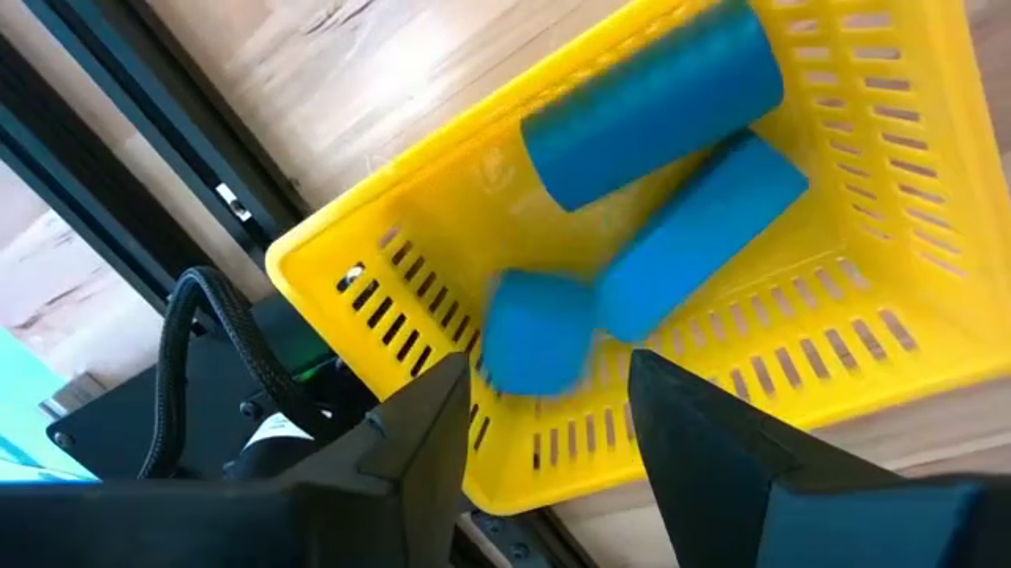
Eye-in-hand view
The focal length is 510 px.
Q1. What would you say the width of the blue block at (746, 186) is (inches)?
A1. I'd put it at 1 in.

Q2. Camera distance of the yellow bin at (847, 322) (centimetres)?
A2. I'd say 15 cm.

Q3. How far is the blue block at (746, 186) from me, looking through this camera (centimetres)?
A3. Somewhere near 14 cm.

